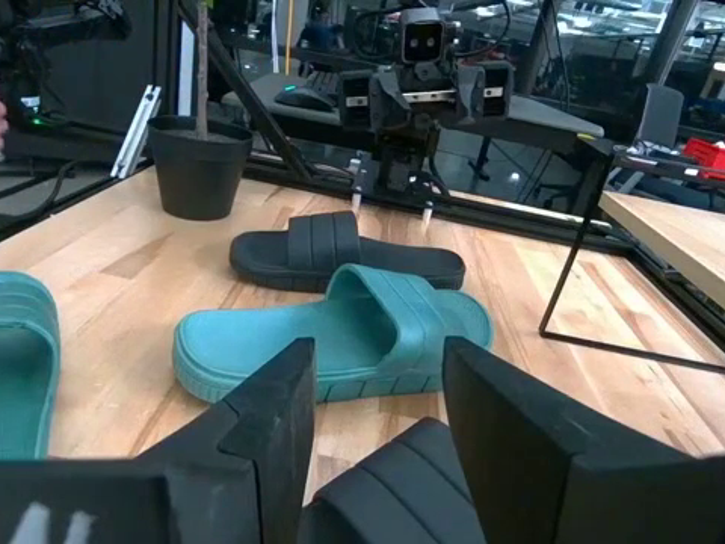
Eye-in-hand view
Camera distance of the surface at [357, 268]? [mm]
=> About 385 millimetres from the camera.
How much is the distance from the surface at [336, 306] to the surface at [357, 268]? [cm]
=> About 3.9 centimetres, straight-line.
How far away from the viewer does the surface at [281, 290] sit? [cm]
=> 46.6 centimetres or so.
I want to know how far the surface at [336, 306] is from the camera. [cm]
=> Around 40.2 centimetres.
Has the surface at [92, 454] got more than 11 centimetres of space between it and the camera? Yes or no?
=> yes
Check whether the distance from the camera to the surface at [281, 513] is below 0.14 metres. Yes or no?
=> yes
